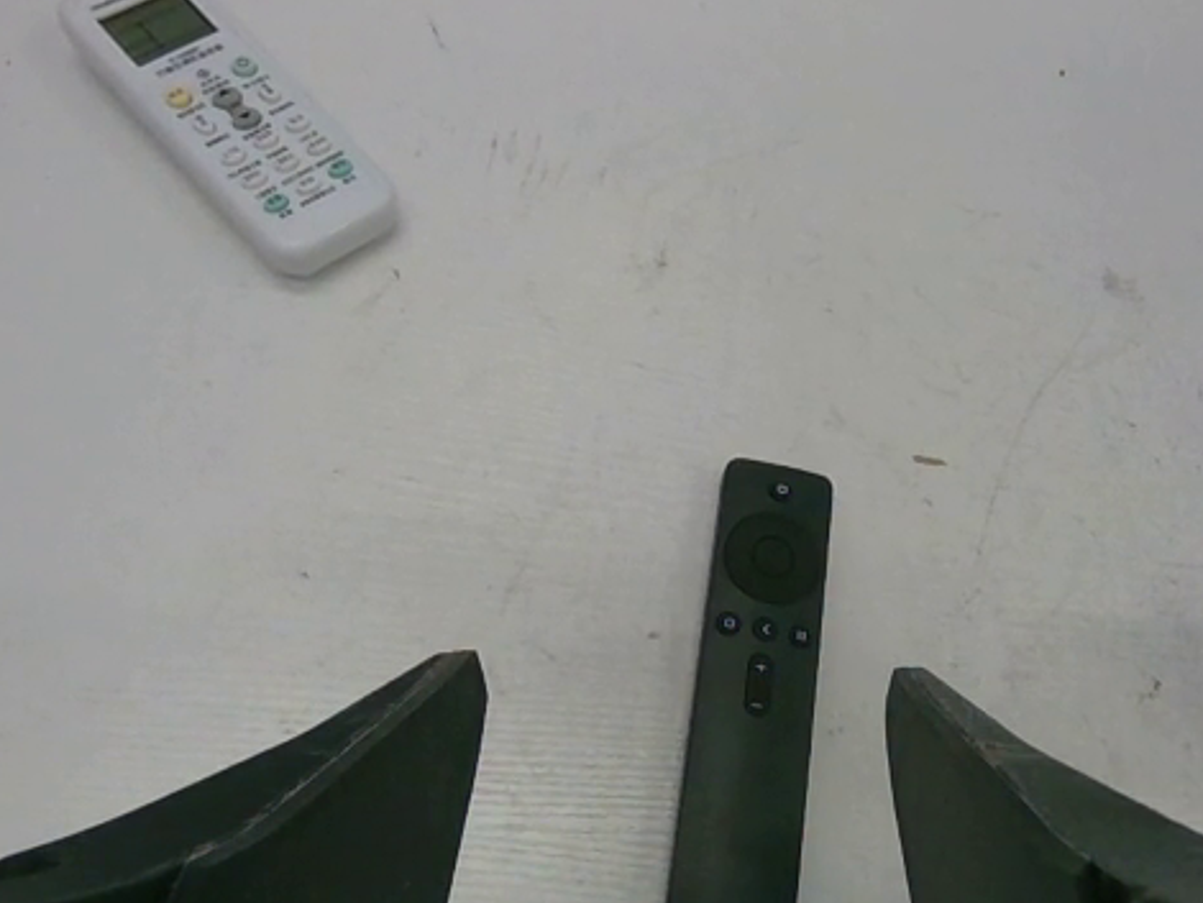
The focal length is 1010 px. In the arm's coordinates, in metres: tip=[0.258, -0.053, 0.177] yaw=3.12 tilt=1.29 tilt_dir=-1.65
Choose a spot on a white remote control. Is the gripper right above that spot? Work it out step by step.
White remote control: pixel (285, 172)
Where the gripper would land: (585, 836)
Error right in the picture ≈ -0.115 m
Error up in the picture ≈ 0.207 m
Picture right, in the arm's axes = (cos(yaw), sin(yaw)) = (cos(3.12), sin(3.12)) = (-1.000, 0.022)
Picture up, in the arm's axes = (-sin(yaw), cos(yaw)) = (-0.022, -1.000)
Move = error right × picture right + error up × picture up = -0.115 × (-1.000, 0.022) + 0.207 × (-0.022, -1.000) = (0.110, -0.210) m
Goal = tip + move = (0.258, -0.053) + (0.110, -0.210) = (0.368, -0.263) m
Distance to move = √(0.110² + (-0.210)²) = 0.237 m
Lined up (within 0.02 m)? 0.237 ≥ 0.02, so no
